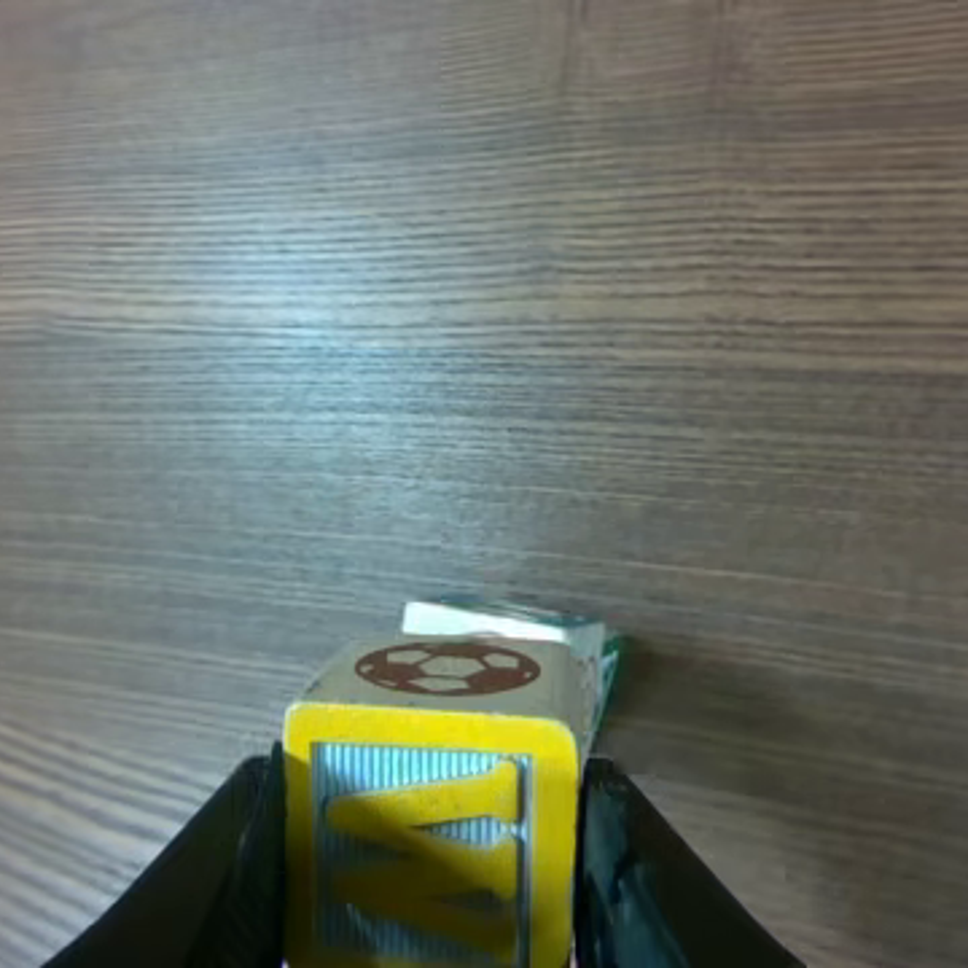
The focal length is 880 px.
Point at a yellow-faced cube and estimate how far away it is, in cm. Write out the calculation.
Location: (436, 724)
Endpoints: (289, 802), (576, 802)
Span in pixels = 576 − 289 = 287 px
Real span ≈ 2.8 cm
Depth = focal length × real span / span in pixels = 880 × 2.8 / 287 = 8.6 cm
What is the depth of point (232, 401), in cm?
24.6
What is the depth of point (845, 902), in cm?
17.6
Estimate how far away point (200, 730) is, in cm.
23.9
